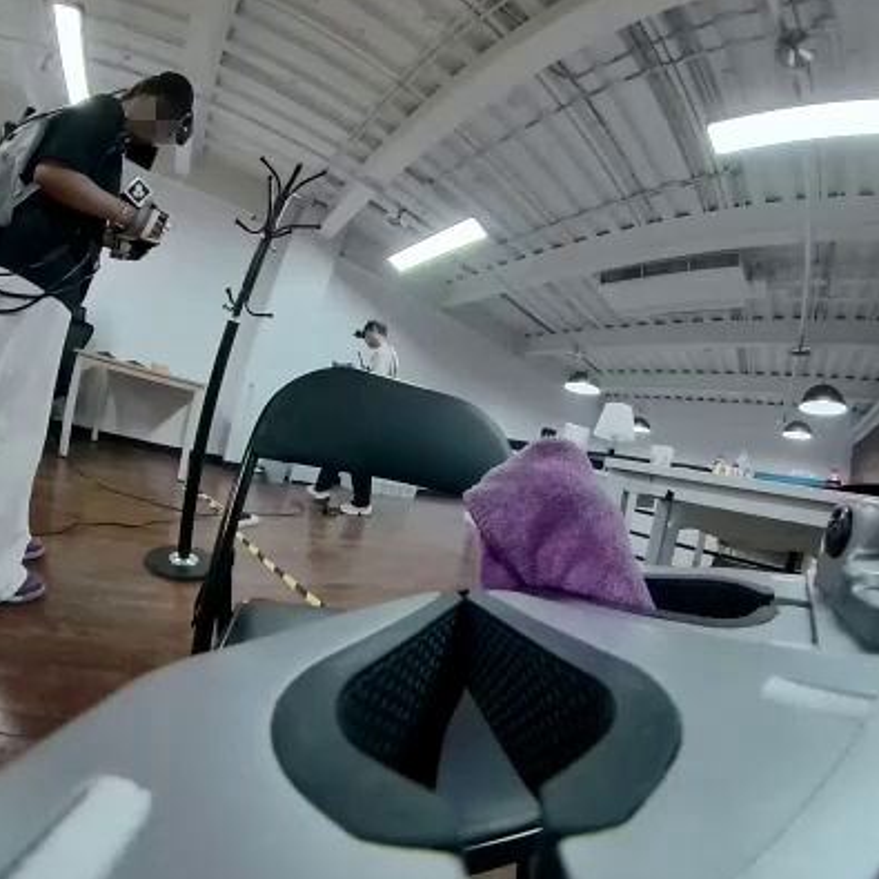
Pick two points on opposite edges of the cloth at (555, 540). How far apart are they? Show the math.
Real span ≈ 6.1 cm
Endpoints: (478, 569), (621, 517)
Apparent span = √((621 - 478)² + (569 - 517)²) = 152 px
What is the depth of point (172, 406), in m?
2.571
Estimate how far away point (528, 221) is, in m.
2.845
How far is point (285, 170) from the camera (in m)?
2.465
